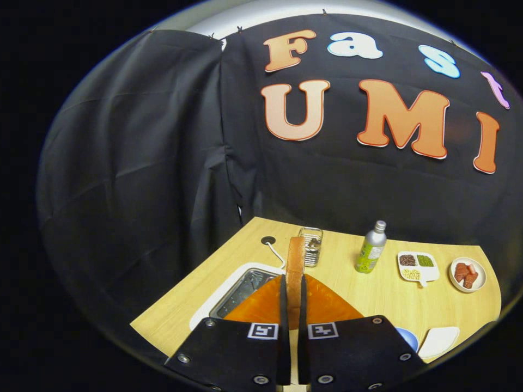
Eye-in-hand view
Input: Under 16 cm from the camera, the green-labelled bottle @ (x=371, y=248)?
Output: No
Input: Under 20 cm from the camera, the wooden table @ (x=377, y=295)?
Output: No
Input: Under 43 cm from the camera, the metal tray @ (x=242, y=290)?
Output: Yes
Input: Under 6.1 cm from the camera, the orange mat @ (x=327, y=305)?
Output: No
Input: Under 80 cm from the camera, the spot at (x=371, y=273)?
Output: Yes
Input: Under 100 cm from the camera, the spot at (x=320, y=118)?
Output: Yes
